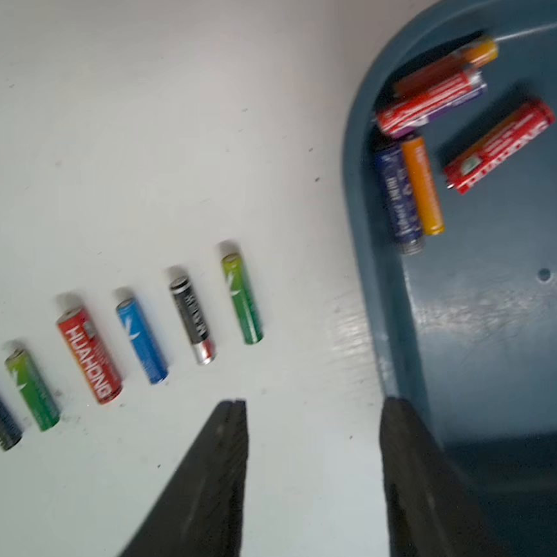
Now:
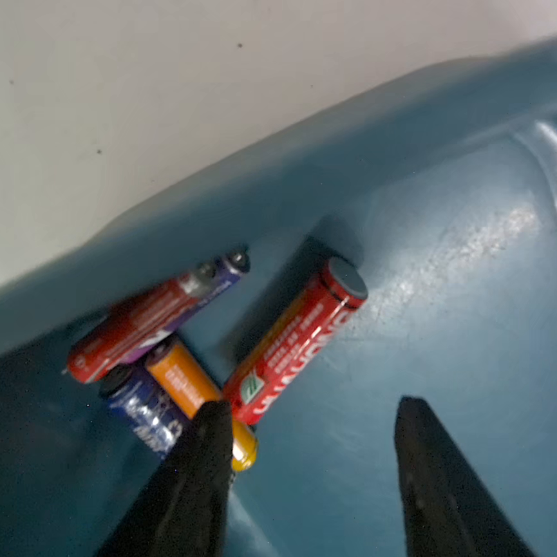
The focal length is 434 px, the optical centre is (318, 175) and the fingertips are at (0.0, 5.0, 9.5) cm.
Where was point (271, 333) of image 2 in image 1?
[489, 134]
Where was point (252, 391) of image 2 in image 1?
[470, 167]
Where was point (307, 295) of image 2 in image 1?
[520, 111]
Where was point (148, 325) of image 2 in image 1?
[437, 100]
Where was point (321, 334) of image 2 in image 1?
[525, 134]
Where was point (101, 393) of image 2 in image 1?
[372, 149]
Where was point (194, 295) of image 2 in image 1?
[472, 85]
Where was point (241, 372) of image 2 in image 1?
[461, 158]
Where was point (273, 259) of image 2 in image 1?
[496, 91]
